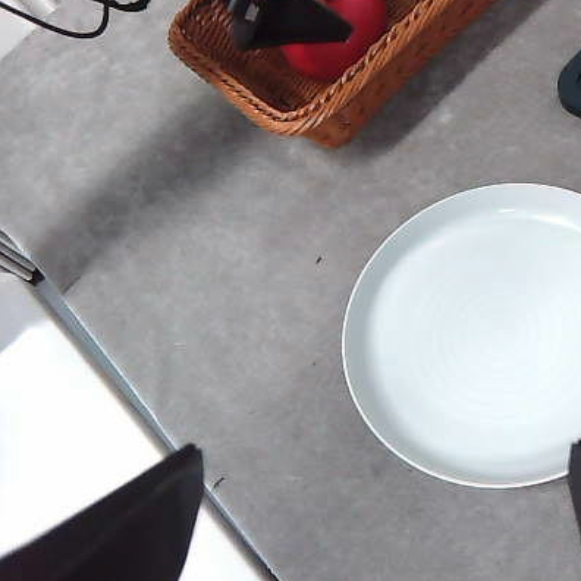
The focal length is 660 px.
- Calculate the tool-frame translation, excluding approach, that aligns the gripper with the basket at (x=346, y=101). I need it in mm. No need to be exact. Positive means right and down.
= -26, -39
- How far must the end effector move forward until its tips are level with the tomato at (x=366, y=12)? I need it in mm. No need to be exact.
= 414
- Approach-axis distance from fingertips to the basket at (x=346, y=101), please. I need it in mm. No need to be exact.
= 352
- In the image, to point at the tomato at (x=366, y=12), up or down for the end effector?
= up
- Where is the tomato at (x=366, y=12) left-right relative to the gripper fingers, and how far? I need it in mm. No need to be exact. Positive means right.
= -14
